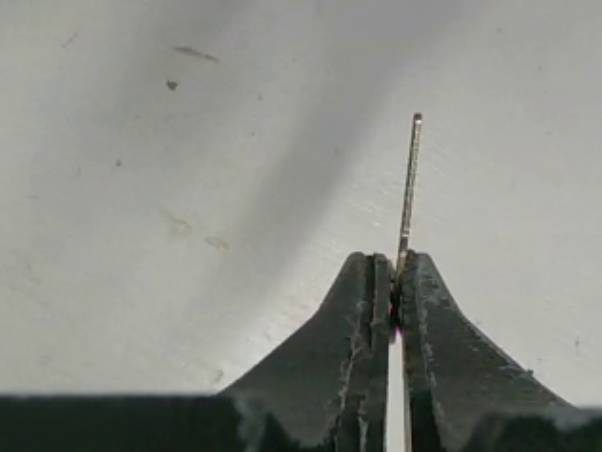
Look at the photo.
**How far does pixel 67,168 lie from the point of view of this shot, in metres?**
about 0.237 metres

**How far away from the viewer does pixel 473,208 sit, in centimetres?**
about 26.1 centimetres

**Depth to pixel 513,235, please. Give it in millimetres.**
about 259 millimetres

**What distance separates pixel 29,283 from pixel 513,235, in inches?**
about 6.1 inches

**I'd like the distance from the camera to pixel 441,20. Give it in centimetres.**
about 30.0 centimetres

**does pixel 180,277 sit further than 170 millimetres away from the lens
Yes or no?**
yes

